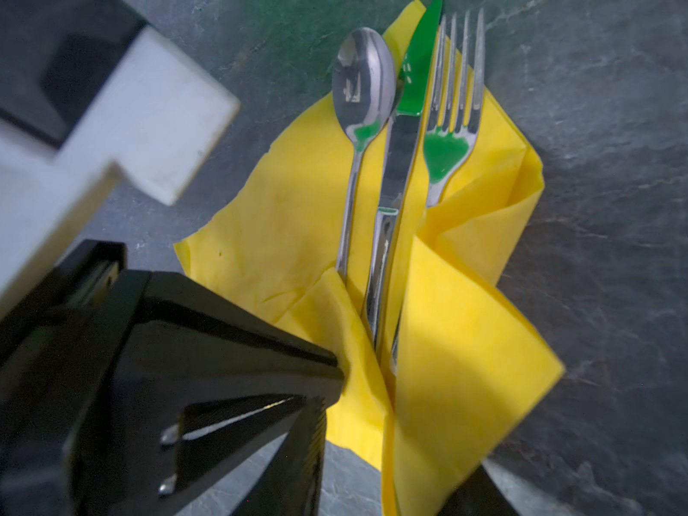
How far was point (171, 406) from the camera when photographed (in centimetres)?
8.8

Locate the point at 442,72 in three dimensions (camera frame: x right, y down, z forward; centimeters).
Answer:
(4.5, -7.8, 12.4)

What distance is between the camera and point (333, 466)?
0.484 ft

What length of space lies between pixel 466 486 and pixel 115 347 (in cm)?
9.1

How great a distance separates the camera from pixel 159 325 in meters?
0.095

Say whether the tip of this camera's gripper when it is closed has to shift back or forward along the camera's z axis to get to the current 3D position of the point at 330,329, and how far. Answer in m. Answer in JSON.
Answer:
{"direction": "forward", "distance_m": 0.042}

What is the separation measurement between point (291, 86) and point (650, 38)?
16.6cm

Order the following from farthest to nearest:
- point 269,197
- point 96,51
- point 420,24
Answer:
1. point 269,197
2. point 420,24
3. point 96,51

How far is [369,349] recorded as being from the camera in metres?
0.128

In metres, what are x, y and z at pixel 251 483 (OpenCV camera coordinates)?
(-0.052, 0.122, 0.179)

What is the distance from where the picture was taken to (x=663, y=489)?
0.265 ft

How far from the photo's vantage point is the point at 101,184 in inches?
2.69

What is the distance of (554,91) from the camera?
10.0 centimetres

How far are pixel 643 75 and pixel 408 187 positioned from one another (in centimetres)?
8.8

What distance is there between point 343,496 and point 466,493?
0.108 metres

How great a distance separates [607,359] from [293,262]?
0.466ft

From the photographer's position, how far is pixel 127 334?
90mm

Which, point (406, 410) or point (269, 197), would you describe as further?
point (269, 197)

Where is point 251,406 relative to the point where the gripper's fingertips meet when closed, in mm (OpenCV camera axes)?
(-46, 9, 28)

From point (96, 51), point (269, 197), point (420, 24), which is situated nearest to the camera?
point (96, 51)

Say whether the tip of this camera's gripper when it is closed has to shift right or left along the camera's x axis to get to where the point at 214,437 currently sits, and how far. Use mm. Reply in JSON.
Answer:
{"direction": "left", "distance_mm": 57}

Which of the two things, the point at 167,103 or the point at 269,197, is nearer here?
the point at 167,103

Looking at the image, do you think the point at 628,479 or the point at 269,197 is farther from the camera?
the point at 269,197

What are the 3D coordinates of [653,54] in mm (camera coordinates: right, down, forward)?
(104, -64, 84)

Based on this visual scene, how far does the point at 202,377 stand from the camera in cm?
8.9

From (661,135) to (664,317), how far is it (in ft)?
0.183

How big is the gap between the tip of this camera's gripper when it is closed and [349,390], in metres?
0.037
